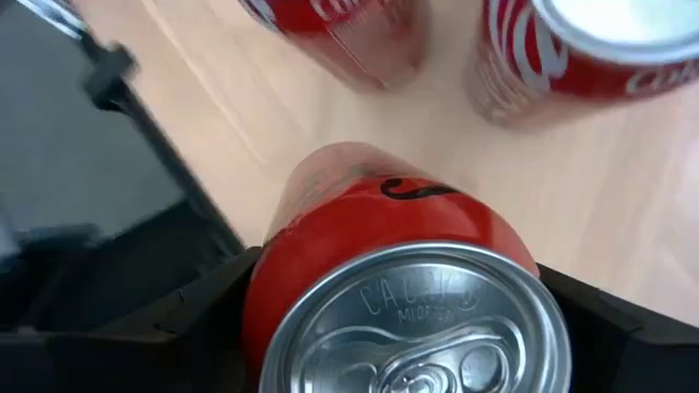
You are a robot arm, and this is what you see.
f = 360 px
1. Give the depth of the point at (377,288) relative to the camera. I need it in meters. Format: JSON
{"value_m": 0.06}
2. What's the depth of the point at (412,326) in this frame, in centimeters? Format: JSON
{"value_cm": 7}
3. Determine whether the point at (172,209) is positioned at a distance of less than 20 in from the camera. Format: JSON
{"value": true}
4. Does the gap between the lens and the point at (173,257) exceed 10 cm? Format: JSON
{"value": true}
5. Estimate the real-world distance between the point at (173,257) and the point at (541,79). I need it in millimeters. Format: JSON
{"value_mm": 313}
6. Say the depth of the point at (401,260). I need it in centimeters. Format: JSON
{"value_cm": 6}
